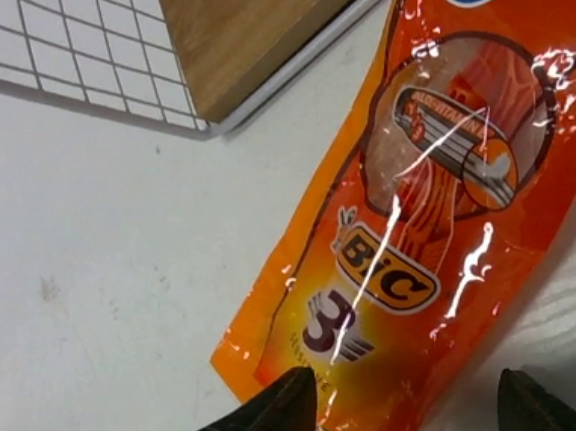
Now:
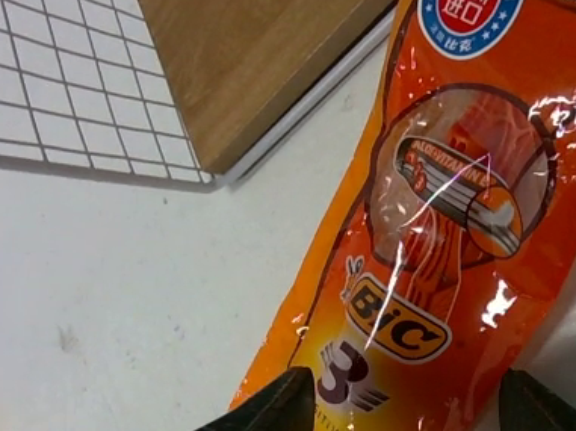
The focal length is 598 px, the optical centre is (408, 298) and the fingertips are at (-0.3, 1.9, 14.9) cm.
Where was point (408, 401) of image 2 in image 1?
[394, 351]
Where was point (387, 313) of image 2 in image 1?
[378, 263]
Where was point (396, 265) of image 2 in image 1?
[390, 215]
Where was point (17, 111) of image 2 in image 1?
[13, 36]
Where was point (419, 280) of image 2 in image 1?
[411, 230]
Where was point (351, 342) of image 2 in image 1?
[340, 291]
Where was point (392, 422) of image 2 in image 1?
[376, 372]
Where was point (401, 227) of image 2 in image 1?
[396, 177]
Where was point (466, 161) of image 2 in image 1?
[465, 111]
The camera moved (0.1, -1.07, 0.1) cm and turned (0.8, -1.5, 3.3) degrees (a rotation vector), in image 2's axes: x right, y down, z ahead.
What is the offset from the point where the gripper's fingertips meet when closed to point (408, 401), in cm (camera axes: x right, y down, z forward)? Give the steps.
Same point in image 1: (394, 351)
Lens distortion: small
Without the rotation = (394, 351) rotated by (-0.8, 1.5, -3.3) degrees = (413, 360)
Disparity in y = 360 − 401 = -41 px
Pixels from centre = 360 − 298 = 62 px
Depth = (focal length × move down − pixels from centre × move ahead) ÷ disparity = (598 × (-1.07) − 62 × 0.1) ÷ (-41) = (-639.86 − 6.2) ÷ (-41) = -646.06 ÷ (-41) = 15.8 cm
Right of the camera = (x − centre x) × depth ÷ focal length = (408 − 408) × 15.8 ÷ 598 = 0.0 cm
Down from the camera = (y − centre y) × depth ÷ focal length = (401 − 298) × 15.8 ÷ 598 = 2.7 cm
Offset = (right, down, depth) − fingertips = (0.0, 2.7, 15.8) − (-0.3, 1.9, 14.9) = (0.3, 0.8, 0.9) cm
Would the fingertips close on that exact spot? maybe
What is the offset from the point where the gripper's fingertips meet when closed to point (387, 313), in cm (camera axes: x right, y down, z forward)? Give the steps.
Same point in image 1: (378, 263)
Lens distortion: small
Without the rotation = (378, 263) rotated by (-0.8, 1.5, -3.3) degrees = (392, 273)
Disparity in y = 273 − 313 = -40 px
Pixels from centre = 273 − 298 = -25 px
Depth = (focal length × move down − pixels from centre × move ahead) ÷ disparity = (598 × (-1.07) − (-25) × 0.1) ÷ (-40) = (-639.86 − (-2.5)) ÷ (-40) = -637.36 ÷ (-40) = 15.9 cm
Right of the camera = (x − centre x) × depth ÷ focal length = (387 − 408) × 15.9 ÷ 598 = -0.6 cm
Down from the camera = (y − centre y) × depth ÷ focal length = (313 − 298) × 15.9 ÷ 598 = 0.4 cm
Offset = (right, down, depth) − fingertips = (-0.6, 0.4, 15.9) − (-0.3, 1.9, 14.9) = (-0.3, -1.5, 1.0) cm
Would the fingertips close on that exact spot? no
